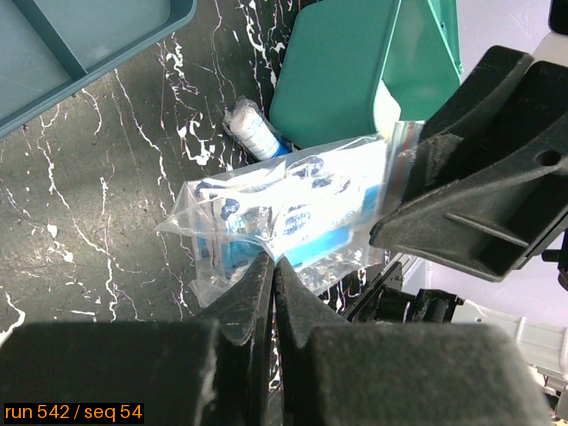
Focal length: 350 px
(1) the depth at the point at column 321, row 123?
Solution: 329 mm.
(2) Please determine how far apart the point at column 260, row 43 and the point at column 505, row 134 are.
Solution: 253 mm.
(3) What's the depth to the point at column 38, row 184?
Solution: 221 mm.
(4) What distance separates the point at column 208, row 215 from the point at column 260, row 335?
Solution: 80 mm.
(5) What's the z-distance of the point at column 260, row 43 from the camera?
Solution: 345 mm.
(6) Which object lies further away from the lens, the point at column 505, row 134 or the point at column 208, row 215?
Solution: The point at column 505, row 134.
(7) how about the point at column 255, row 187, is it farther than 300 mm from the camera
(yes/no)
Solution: No.
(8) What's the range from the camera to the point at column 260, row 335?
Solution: 76 mm.
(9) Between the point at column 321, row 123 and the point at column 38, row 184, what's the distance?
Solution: 233 mm.
